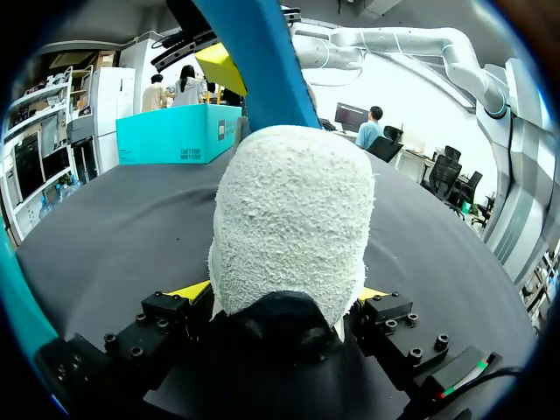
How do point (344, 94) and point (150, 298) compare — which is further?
point (344, 94)

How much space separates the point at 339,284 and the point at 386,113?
3710 mm

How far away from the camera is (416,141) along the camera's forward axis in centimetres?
278.8

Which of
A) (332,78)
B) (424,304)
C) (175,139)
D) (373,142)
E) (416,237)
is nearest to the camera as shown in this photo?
(424,304)

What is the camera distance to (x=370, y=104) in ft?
8.358

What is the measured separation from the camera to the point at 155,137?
1.127ft

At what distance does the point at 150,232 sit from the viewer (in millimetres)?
171

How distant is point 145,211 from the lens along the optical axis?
0.203 meters

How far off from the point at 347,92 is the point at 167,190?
3.306 meters

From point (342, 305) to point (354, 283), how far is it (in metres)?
0.011

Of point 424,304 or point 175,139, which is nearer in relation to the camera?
point 424,304

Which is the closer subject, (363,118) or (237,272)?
(237,272)

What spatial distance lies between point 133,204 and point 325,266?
281 millimetres

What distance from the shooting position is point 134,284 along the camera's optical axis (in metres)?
0.112

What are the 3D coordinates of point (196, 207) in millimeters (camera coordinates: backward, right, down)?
(-227, -108, -9)

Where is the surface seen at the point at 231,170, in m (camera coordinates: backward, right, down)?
(-0.062, -0.016, -0.015)

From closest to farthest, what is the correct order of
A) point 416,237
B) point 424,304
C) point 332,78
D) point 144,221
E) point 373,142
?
point 424,304, point 144,221, point 416,237, point 373,142, point 332,78

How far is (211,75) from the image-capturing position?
0.247ft

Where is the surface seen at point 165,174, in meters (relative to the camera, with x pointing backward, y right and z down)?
(-0.319, -0.228, -0.081)

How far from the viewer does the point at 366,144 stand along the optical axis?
2.023m

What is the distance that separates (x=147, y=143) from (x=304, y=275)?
482 mm

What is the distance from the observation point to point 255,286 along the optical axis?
0.201 feet

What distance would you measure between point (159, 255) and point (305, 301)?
15.0 cm
